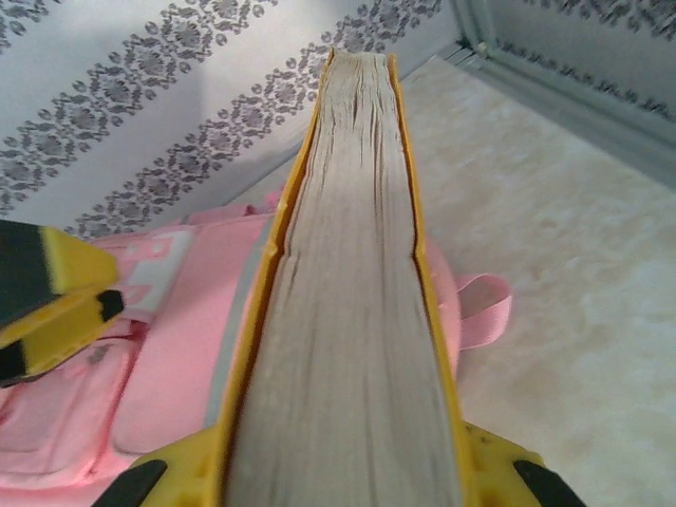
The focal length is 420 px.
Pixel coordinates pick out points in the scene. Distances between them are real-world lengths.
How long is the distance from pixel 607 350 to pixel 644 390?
31 millimetres

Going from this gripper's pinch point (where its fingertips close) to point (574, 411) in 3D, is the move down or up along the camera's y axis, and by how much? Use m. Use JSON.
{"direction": "down", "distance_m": 0.062}

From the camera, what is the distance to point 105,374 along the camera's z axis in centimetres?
32.6

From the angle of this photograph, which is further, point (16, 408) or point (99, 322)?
point (16, 408)

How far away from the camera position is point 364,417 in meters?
0.064

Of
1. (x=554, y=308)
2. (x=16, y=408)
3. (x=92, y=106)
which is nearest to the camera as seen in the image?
(x=554, y=308)

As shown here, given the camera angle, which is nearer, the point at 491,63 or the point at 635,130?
the point at 635,130

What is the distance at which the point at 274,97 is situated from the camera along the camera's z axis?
59.8 cm

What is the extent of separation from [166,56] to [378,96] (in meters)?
0.499

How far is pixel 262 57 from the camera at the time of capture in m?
0.560

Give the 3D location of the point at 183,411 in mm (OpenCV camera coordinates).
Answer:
(-103, 102, 274)

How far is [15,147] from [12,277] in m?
0.485

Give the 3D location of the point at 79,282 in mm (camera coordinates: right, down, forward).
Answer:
(-122, 12, 194)

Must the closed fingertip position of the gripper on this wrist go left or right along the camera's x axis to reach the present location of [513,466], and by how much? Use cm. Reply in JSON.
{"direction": "right", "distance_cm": 2.5}

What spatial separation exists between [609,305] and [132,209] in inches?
24.60

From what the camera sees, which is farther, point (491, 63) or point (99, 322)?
point (491, 63)

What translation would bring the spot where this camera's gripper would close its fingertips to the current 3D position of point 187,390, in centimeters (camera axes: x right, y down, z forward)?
(-10.4, 5.6, 19.1)

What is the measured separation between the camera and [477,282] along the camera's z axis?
1.101ft

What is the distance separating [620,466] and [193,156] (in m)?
0.598

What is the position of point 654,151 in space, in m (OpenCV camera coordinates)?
(0.270, -0.091, 0.351)

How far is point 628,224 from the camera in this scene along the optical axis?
1.027 feet

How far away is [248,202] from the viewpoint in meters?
0.640

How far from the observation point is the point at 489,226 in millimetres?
375

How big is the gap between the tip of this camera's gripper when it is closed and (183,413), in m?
0.217

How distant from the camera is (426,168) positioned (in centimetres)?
46.3

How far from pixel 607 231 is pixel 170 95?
533mm

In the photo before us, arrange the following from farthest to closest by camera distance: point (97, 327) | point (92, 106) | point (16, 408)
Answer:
point (92, 106), point (16, 408), point (97, 327)
